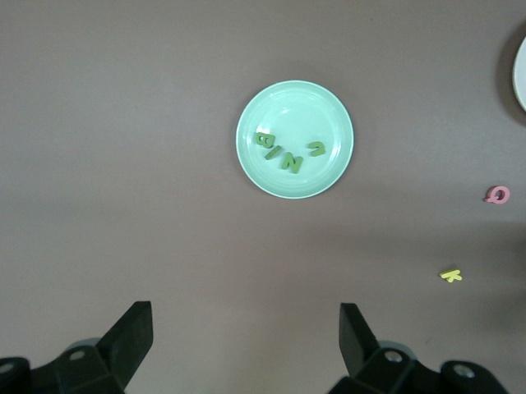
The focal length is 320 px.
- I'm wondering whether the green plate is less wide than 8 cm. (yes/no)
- no
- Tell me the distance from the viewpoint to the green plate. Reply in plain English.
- Approximately 56.2 cm.
